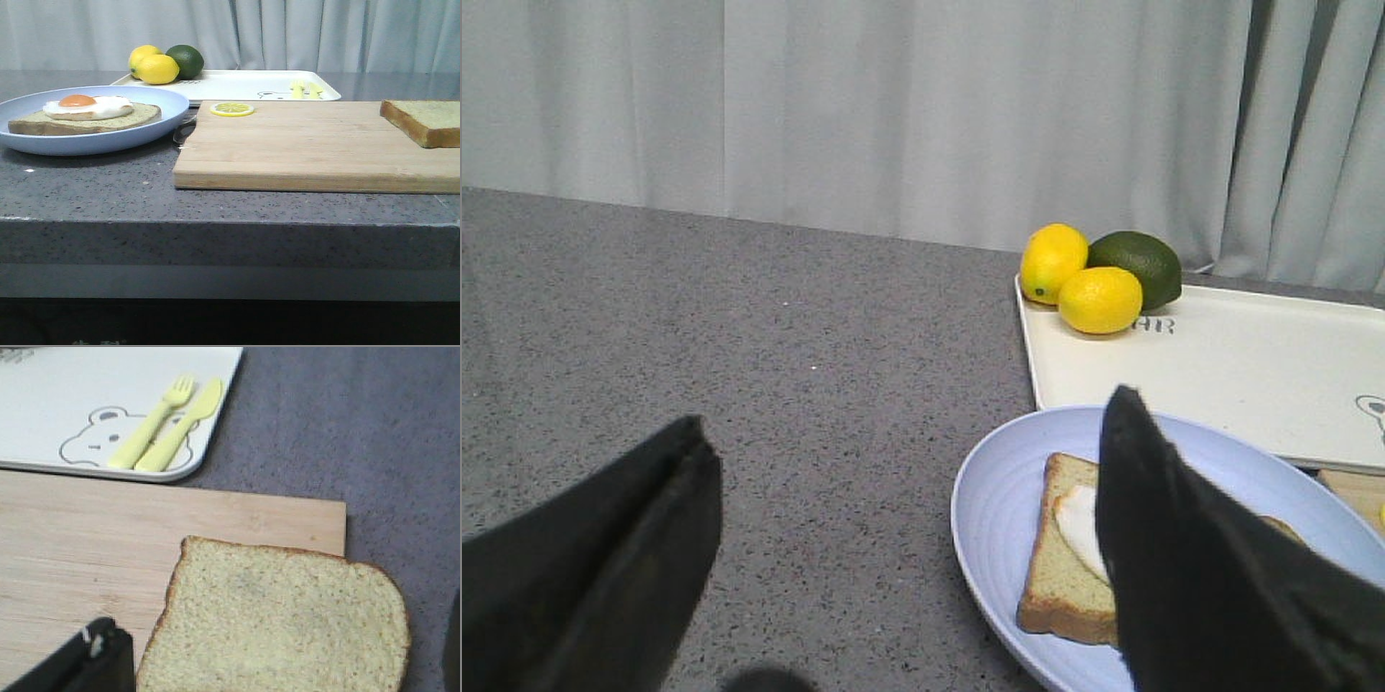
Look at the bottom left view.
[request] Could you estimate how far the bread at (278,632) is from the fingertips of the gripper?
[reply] The straight-line distance between the gripper tips and the bread at (278,632) is 7.7 in.
